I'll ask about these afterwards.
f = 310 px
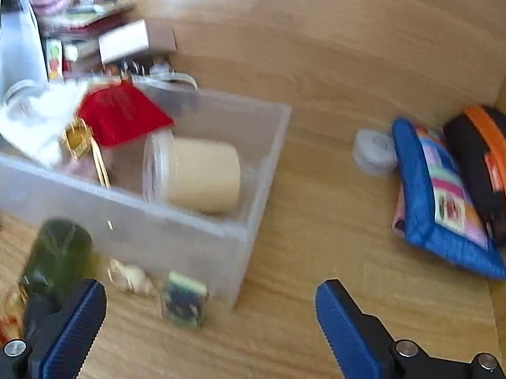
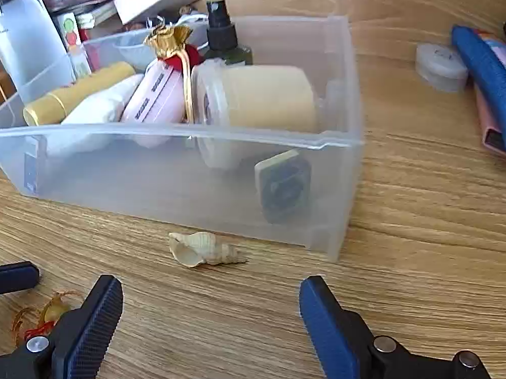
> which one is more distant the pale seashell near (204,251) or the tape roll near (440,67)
The tape roll, by depth.
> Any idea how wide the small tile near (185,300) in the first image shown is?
That'd be about 1.1 inches.
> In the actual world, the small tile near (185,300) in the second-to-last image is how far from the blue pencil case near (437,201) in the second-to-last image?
8.4 inches
